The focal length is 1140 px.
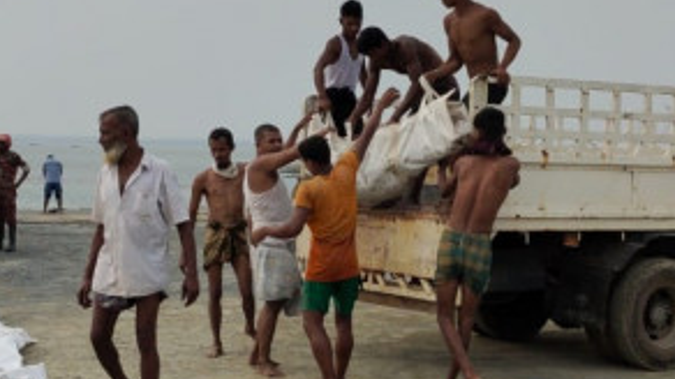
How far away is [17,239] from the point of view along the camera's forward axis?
18362mm

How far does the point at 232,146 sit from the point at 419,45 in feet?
5.16

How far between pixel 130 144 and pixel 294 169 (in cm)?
301

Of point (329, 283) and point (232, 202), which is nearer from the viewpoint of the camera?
point (329, 283)

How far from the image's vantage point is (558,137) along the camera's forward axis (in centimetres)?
761

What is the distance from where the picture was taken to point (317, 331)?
6.93 metres

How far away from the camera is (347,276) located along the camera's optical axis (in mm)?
6999

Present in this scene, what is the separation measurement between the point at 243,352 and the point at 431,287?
2.04 metres

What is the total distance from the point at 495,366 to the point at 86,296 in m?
3.44

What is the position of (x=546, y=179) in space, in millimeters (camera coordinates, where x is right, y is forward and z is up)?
(1384, 7518, 69)

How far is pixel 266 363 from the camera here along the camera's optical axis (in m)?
7.87

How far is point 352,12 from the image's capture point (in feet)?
27.9

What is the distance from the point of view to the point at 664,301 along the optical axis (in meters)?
8.27

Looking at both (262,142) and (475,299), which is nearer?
(475,299)

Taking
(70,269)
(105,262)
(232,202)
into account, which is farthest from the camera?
(70,269)

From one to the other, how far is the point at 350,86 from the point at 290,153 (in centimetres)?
141

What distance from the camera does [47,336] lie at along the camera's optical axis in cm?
934

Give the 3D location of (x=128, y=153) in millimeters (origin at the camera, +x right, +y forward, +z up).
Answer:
(-1107, 6016, 189)

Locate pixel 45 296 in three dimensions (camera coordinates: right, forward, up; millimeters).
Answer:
(-3055, 11862, -1123)

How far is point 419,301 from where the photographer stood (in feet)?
24.8

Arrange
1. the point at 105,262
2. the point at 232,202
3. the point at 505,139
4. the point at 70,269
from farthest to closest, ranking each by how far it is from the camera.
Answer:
the point at 70,269 → the point at 232,202 → the point at 505,139 → the point at 105,262

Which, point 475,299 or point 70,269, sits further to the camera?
point 70,269

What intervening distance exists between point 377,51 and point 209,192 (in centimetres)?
167
